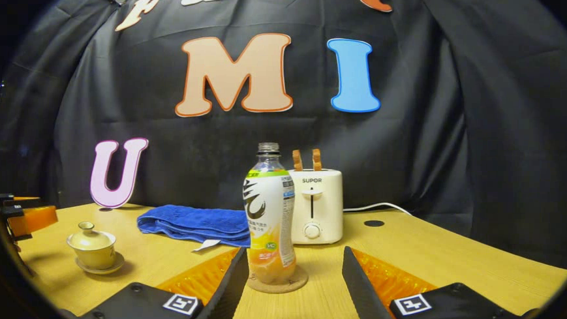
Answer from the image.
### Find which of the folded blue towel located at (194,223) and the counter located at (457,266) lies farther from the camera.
the folded blue towel

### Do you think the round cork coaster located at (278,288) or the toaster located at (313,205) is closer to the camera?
the round cork coaster

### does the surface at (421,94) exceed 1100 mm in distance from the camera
nope

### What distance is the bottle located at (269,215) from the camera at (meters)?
0.242 m

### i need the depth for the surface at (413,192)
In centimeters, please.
65.7 cm

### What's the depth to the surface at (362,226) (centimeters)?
52.3 cm

